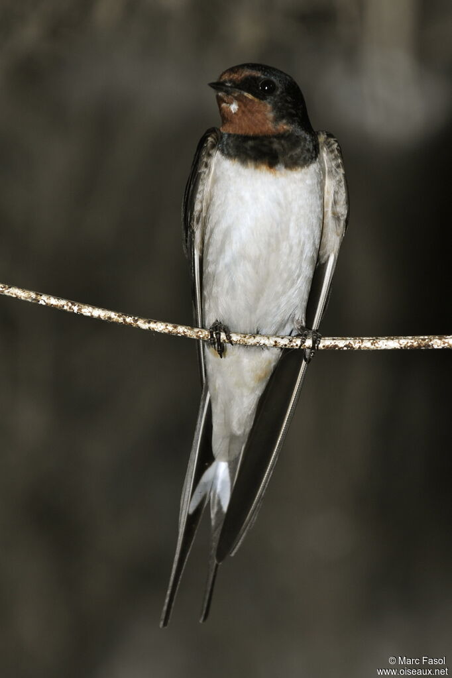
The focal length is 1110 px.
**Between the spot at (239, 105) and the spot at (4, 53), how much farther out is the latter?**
Just about 132 millimetres.

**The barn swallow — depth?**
It's 344 millimetres away.

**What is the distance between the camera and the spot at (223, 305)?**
The spot at (223, 305) sits about 347 millimetres away.

